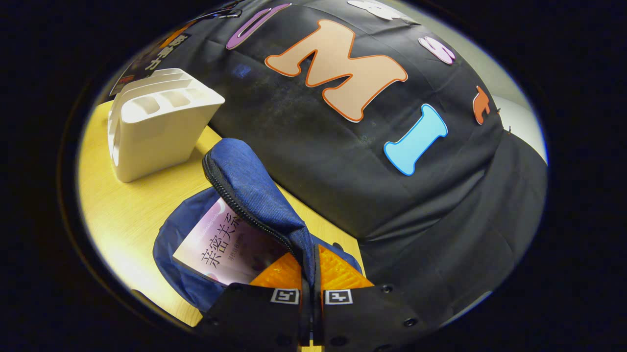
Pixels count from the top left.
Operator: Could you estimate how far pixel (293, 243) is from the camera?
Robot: 4.1 inches
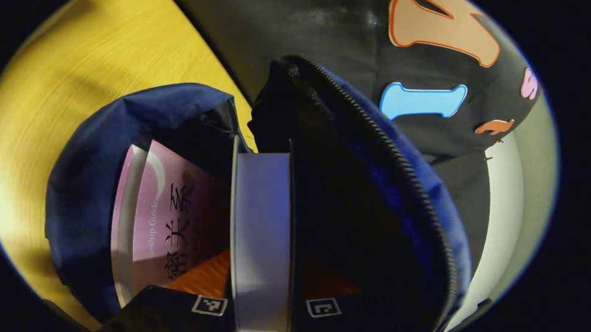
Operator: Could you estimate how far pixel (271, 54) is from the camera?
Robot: 12.5 inches
